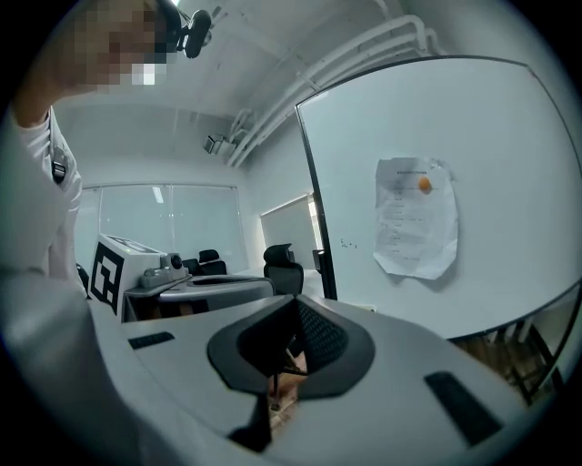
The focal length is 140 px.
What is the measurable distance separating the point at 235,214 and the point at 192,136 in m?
1.83

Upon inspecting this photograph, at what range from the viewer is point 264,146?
2.39 m

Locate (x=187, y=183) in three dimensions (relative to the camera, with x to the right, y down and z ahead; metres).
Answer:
(-1.850, -0.809, 1.962)

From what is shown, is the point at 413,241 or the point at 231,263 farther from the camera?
the point at 231,263

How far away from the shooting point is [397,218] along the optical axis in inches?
11.64

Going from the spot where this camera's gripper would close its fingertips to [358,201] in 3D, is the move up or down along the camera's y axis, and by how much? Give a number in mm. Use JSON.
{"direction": "up", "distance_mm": 130}

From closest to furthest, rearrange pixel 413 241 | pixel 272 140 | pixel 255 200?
pixel 413 241 < pixel 272 140 < pixel 255 200

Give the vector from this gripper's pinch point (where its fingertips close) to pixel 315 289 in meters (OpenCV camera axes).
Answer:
(0.178, 0.448, 0.982)

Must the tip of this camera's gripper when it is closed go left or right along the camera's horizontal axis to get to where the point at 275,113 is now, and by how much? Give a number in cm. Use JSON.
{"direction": "left", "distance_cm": 24.4}

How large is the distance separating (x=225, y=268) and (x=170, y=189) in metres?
1.63

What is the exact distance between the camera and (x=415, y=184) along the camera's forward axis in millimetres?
264

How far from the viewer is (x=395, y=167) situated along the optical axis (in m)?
0.28

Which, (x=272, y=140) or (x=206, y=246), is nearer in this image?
(x=206, y=246)

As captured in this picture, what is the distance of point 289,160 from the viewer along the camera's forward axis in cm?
204.7

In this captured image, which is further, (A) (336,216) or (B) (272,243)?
(B) (272,243)

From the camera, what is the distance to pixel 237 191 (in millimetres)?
2581

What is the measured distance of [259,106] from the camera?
5.705 ft

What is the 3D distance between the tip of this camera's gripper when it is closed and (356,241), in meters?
0.31

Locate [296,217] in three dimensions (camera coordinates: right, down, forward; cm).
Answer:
(3.6, -20.1, 211.1)

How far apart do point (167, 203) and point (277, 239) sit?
1967 mm

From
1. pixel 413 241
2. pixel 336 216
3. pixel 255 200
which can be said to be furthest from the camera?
pixel 255 200

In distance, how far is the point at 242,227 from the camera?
2538 mm

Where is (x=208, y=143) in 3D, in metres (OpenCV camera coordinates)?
(-1.635, -1.652, 2.111)

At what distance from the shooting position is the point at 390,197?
0.986ft

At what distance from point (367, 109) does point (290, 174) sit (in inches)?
73.33

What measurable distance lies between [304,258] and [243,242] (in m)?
1.20

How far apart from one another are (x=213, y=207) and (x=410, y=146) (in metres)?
2.64
